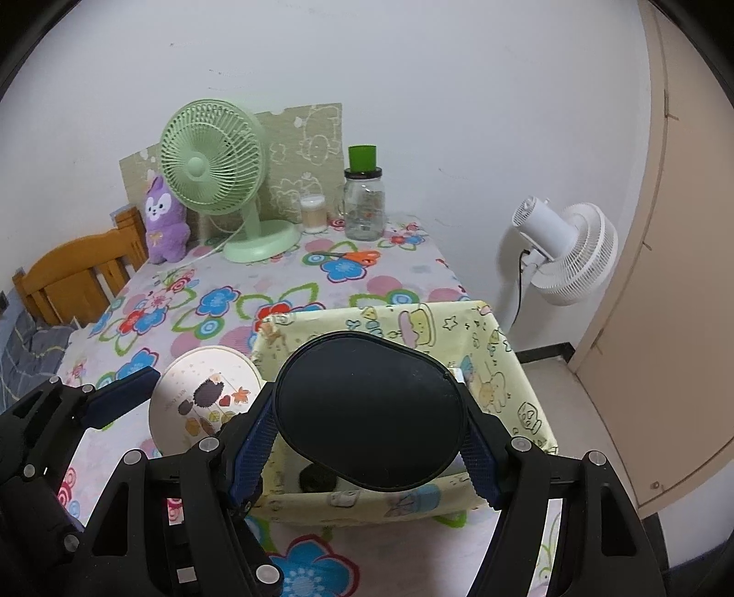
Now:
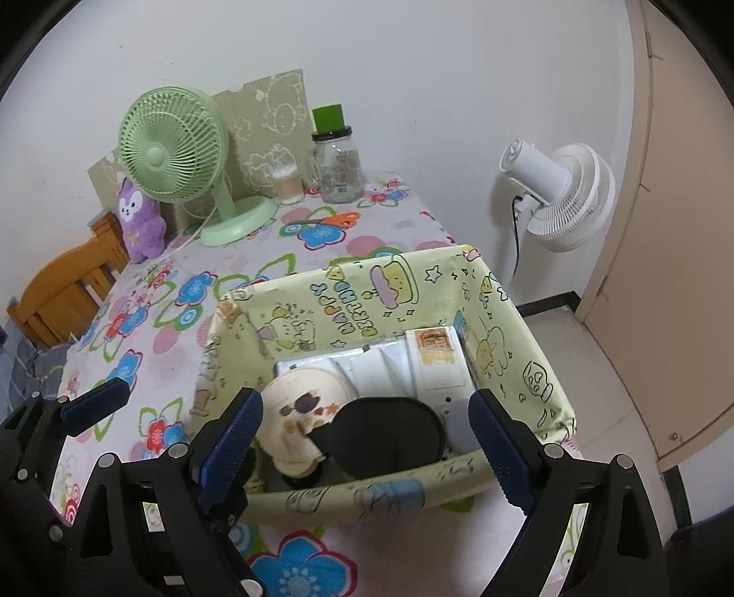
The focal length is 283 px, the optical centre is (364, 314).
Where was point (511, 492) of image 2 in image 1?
on the gripper
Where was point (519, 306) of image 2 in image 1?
[517, 354]
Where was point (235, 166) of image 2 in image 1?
[264, 187]
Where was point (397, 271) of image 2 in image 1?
[421, 317]
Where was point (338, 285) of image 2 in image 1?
[370, 323]
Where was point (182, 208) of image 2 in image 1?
[208, 218]
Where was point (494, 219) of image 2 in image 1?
[500, 269]
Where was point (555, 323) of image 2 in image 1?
[548, 372]
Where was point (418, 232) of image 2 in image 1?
[433, 278]
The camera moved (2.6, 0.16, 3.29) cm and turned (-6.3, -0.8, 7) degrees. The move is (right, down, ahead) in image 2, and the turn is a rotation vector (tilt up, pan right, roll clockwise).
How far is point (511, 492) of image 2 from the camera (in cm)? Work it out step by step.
Same point in image 1: it moves with the camera, so can't triangulate
Estimated depth ≈ 6.6 cm
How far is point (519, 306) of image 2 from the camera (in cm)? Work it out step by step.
Same point in image 1: (517, 354)
Lens distortion: too large to triangulate
Estimated depth ≈ 108.6 cm
